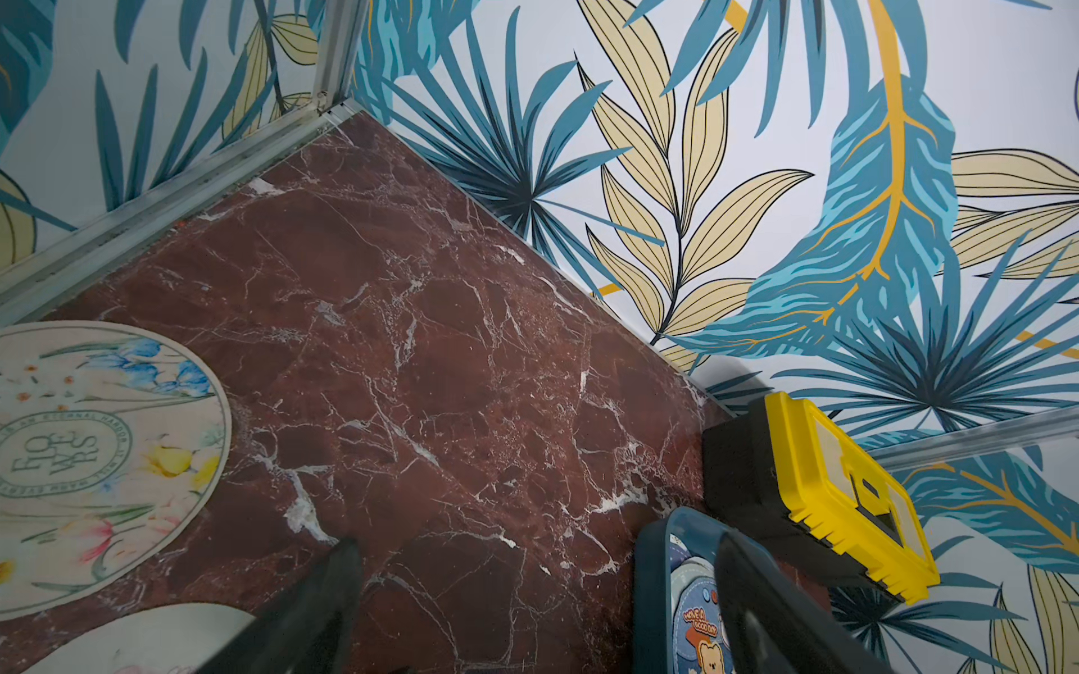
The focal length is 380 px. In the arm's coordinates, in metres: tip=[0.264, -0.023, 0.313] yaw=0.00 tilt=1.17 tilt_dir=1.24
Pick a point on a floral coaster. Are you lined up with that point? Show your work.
Floral coaster: at (114, 405)
Where the gripper would land, going straight down: (303, 585)
Error right in the picture ≈ -0.155 m
Error up in the picture ≈ 0.101 m
Picture right, in the arm's axes = (cos(yaw), sin(yaw)) = (cos(0.00), sin(0.00)) = (1.000, 0.000)
Picture up, in the arm's axes = (-sin(yaw), cos(yaw)) = (0.000, 1.000)
Move = error right · picture right + error up · picture up = -0.155 · (1.000, 0.000) + 0.101 · (0.000, 1.000) = (-0.155, 0.101) m
Target = tip + move = (0.264, -0.023) + (-0.155, 0.101) = (0.109, 0.078) m
Distance to move = √((-0.155)² + 0.101²) = 0.185 m
Lined up (within 0.02 m)? 0.185 ≥ 0.02, so no
